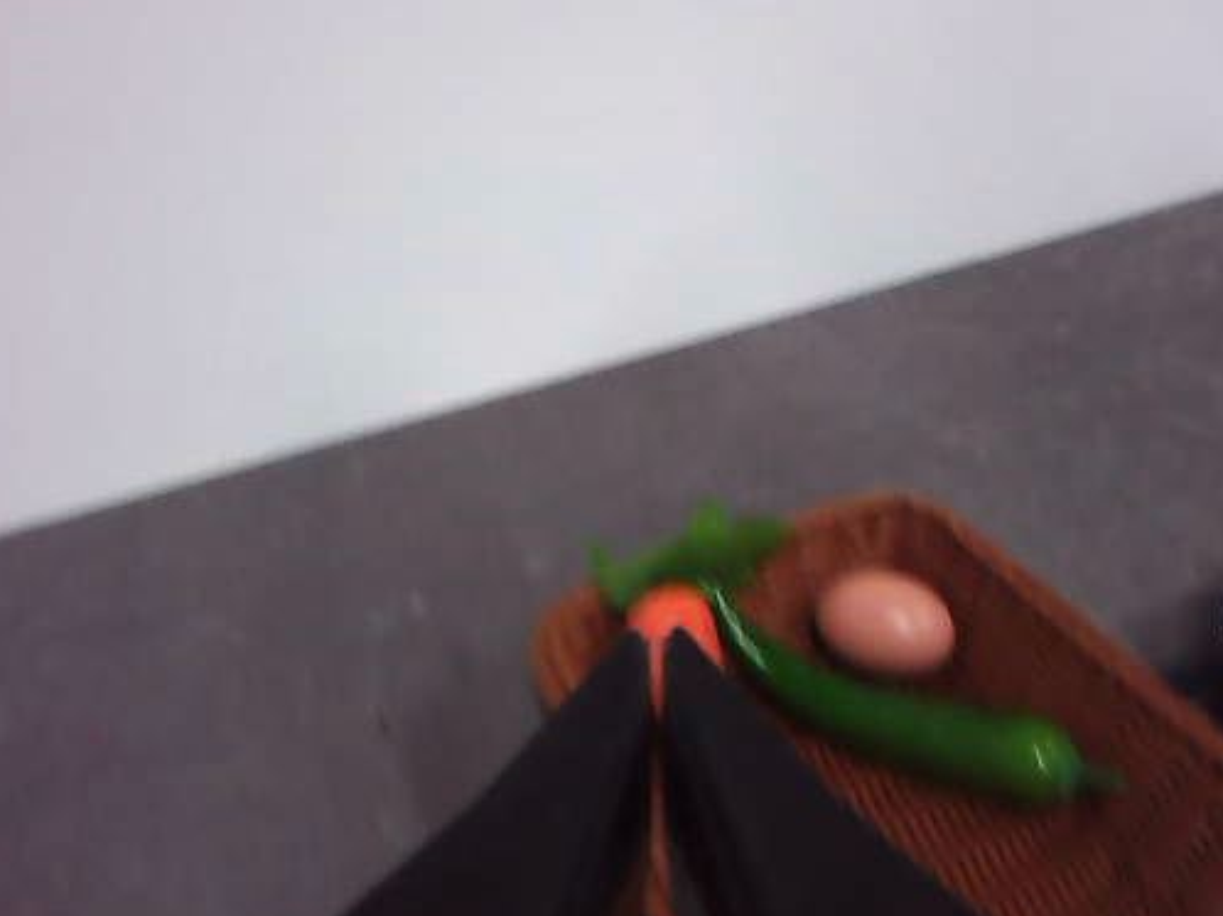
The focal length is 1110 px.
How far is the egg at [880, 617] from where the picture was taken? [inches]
approx. 18.8 inches
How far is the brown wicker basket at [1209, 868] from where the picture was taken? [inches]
approx. 14.6 inches
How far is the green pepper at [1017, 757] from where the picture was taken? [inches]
approx. 16.0 inches
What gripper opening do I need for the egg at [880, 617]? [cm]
approx. 5.8 centimeters
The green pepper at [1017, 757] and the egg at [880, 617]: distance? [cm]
approx. 8.7 centimeters
